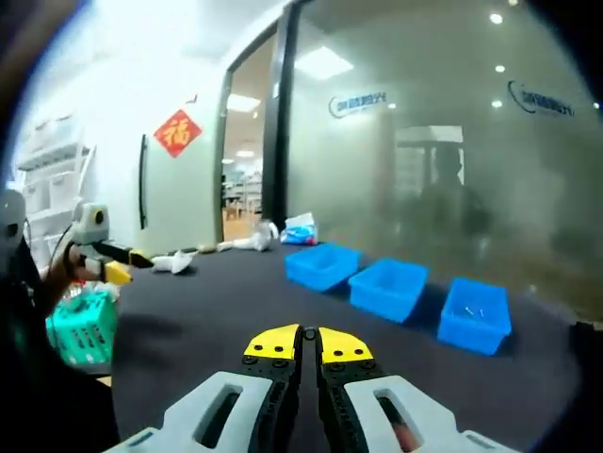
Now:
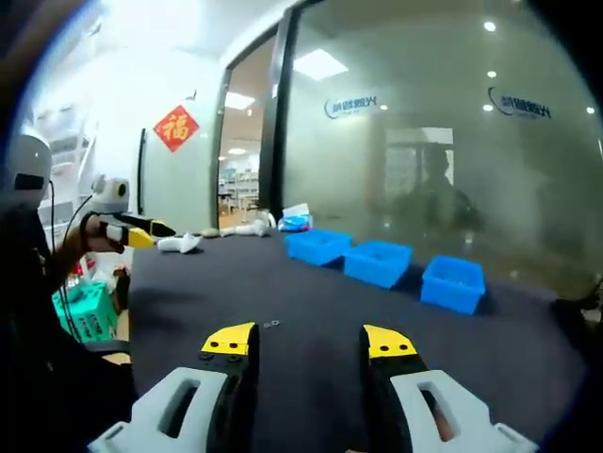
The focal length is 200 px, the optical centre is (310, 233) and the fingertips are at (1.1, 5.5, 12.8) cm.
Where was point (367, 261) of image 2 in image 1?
[377, 292]
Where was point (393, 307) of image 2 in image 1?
[405, 346]
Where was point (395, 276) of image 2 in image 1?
[408, 306]
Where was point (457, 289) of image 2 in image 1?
[480, 330]
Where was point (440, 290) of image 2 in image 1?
[460, 329]
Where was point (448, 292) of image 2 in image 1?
[469, 333]
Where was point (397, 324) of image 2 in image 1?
[408, 365]
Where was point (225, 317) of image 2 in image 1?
[216, 350]
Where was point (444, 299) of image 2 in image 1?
[463, 340]
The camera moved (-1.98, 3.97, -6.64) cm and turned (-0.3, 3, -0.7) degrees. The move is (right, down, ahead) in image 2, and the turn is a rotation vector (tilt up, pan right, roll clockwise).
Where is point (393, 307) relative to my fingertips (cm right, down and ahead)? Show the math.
In image 1: (405, 346)
Lens distortion: too large to triangulate
Depth ~ 29.5 cm
Right of the camera ~ 13.7 cm
Down from the camera ~ 12.2 cm
From the fingertips = (right, down, depth) - fingertips = (13.7, 12.2, 29.5) - (1.1, 5.5, 12.8) = (12.6, 6.7, 16.7) cm
If I closed now, would that point be between the fingertips? no
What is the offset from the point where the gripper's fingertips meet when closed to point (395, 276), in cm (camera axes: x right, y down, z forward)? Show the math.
In image 1: (408, 306)
Lens distortion: too large to triangulate
Depth ~ 35.0 cm
Right of the camera ~ 16.1 cm
Down from the camera ~ 8.1 cm
From the fingertips = (right, down, depth) - fingertips = (16.1, 8.1, 35.0) - (1.1, 5.5, 12.8) = (15.0, 2.6, 22.2) cm
If I closed now, would that point be between the fingertips? no
